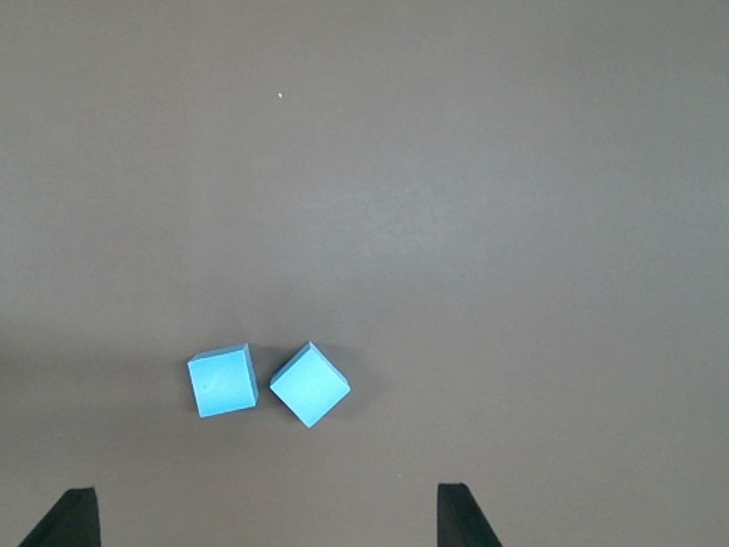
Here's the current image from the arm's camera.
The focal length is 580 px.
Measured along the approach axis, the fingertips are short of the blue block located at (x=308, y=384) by 43.1 centimeters.
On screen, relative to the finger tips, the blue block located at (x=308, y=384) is higher.
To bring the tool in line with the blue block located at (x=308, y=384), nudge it right.
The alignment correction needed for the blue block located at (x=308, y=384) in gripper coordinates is 1.6 centimeters right and 9.3 centimeters down.
